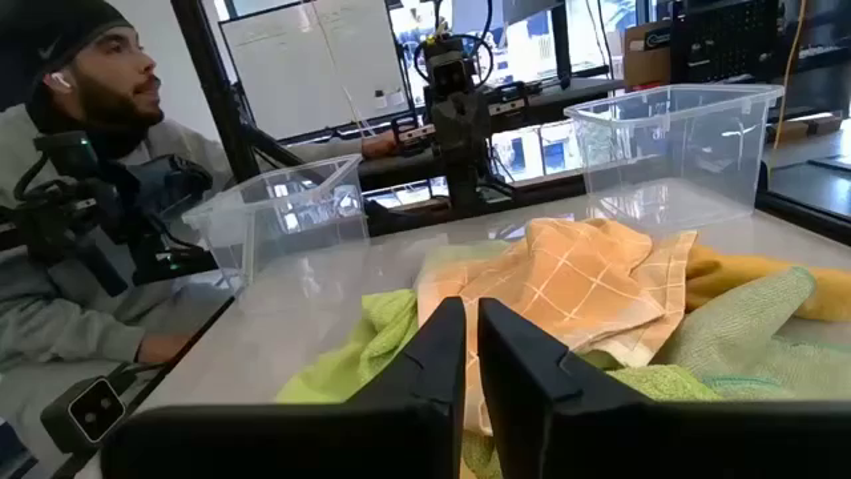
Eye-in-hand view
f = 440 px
> Which way, and how far, should the hand shift sideways to be centered on the towel at (754, 365)? Roughly is fine.
Roughly 0.22 m to the right.
> Approach-axis distance from fingertips to the towel at (754, 365), please. Roughly is fine.
0.16 m in the pointing direction.
> up or down, end-effector frame, gripper line to the towel at (754, 365), how far
Roughly is fine.
Moving 0.13 m down aligns it.
